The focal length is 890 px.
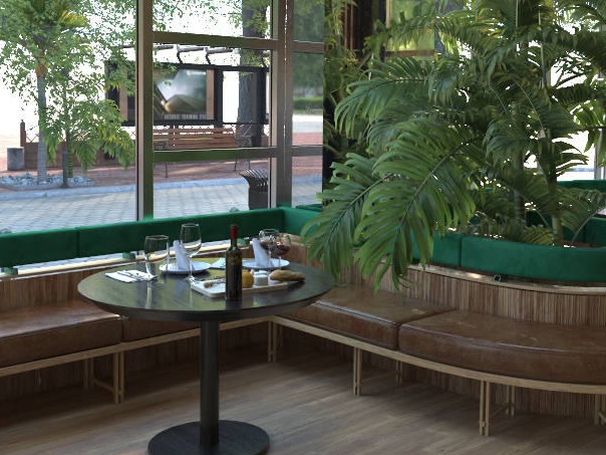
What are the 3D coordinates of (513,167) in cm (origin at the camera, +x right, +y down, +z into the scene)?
(121, -34, 504)

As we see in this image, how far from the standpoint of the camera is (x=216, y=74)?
557cm

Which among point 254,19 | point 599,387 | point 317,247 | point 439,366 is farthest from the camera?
point 254,19

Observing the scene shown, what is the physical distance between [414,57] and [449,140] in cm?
131

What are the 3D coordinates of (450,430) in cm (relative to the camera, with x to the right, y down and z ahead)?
(71, 96, 425)

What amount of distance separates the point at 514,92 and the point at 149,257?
2.37m

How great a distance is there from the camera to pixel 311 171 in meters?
5.72

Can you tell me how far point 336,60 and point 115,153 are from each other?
4.82 ft

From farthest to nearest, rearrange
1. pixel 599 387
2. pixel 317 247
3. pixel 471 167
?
1. pixel 317 247
2. pixel 471 167
3. pixel 599 387

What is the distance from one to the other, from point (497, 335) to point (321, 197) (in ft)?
5.12

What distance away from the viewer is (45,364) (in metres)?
4.37

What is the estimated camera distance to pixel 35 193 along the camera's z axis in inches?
195

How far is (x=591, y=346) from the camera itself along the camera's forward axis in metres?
3.94

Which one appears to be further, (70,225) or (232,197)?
(232,197)

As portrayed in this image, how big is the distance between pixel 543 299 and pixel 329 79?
205 cm

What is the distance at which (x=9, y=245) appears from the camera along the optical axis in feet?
15.4

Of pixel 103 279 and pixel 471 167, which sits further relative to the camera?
pixel 471 167

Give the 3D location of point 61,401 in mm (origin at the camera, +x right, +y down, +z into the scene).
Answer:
(-1209, 872, 4756)

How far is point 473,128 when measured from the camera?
5100mm

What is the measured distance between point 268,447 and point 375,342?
0.77 meters

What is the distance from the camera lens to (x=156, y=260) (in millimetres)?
3846

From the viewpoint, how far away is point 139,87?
5.22 metres

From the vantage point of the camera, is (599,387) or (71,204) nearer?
(599,387)
